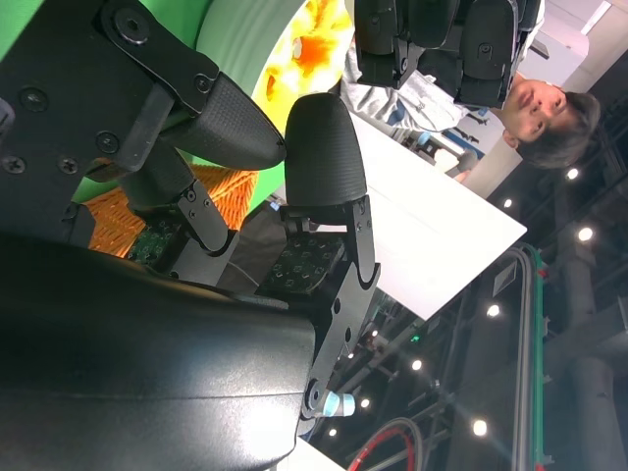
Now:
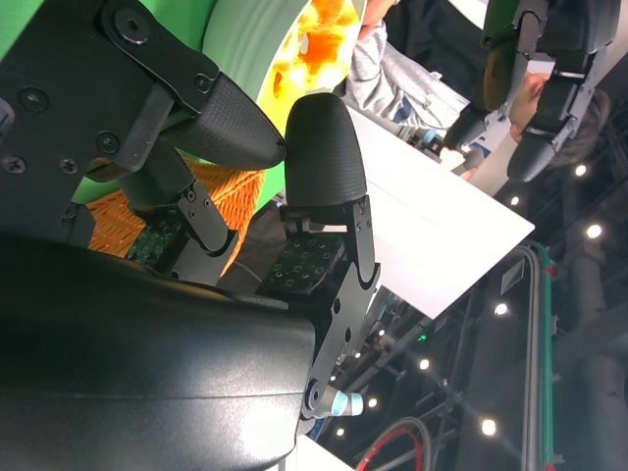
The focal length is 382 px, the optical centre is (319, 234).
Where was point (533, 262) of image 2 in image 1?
[525, 264]
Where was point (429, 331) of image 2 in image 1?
[422, 332]
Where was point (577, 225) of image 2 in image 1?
[569, 228]
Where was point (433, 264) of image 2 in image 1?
[426, 265]
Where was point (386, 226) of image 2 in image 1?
[379, 227]
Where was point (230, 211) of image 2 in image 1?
[222, 212]
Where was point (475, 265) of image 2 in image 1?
[468, 267]
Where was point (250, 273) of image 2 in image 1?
[244, 273]
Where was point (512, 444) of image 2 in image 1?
[503, 444]
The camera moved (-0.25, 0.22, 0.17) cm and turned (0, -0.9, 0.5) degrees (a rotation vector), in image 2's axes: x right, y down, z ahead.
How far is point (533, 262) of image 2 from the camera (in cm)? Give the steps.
Same point in image 1: (525, 264)
Lens distortion: small
With the camera's turn undone = (525, 264) rotated by (0, 0.9, -0.5) degrees = (533, 262)
Disparity in x = 533 - 533 = 0 px, too small to triangulate
Depth by eye ≈ 451.4 cm
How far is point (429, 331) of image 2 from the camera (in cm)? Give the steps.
Same point in image 1: (422, 332)
Lens distortion: small
With the camera's turn undone = (422, 332) rotated by (0, 0.9, -0.5) degrees = (429, 331)
Disparity in x = 429 - 429 = 0 px, too small to triangulate
Depth by eye ≈ 536.6 cm
